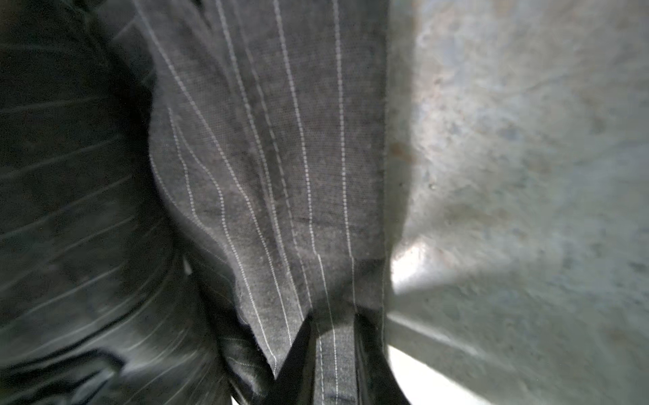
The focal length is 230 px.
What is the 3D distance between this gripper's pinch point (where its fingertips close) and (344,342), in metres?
0.009

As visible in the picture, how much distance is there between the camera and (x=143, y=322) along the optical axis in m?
0.10

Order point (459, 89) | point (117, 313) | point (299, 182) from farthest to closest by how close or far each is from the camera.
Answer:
point (117, 313), point (299, 182), point (459, 89)

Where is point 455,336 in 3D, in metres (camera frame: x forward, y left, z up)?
(0.072, -0.039, -0.041)

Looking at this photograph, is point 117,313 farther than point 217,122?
Yes

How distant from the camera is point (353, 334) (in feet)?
0.31

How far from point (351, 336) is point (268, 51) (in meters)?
0.10

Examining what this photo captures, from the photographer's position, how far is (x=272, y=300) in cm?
10.4

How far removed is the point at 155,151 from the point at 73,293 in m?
0.06

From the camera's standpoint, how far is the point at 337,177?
70 mm

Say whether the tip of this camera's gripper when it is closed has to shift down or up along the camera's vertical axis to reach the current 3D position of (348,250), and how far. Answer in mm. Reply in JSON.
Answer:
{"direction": "up", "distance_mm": 34}

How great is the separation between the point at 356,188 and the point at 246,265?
0.06 meters

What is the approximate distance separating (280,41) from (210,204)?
0.06 metres

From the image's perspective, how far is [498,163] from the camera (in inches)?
2.00

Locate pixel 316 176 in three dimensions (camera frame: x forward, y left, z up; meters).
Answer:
(0.071, 0.005, 0.007)

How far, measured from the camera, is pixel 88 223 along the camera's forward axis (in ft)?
0.27

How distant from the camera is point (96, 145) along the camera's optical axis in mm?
83

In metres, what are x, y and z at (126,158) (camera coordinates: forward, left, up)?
(0.090, 0.081, 0.015)

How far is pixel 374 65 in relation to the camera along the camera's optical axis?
0.182ft

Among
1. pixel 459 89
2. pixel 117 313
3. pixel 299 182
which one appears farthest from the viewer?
pixel 117 313

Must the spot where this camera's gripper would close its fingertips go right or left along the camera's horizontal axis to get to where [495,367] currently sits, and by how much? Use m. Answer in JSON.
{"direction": "right", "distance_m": 0.050}

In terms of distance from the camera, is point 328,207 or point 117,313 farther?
point 117,313

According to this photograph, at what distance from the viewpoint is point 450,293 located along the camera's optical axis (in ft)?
0.22

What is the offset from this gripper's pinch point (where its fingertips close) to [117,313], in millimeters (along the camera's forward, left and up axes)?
(1, 89, 6)

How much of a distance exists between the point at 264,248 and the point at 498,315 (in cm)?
8.1

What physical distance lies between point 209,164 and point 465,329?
96mm
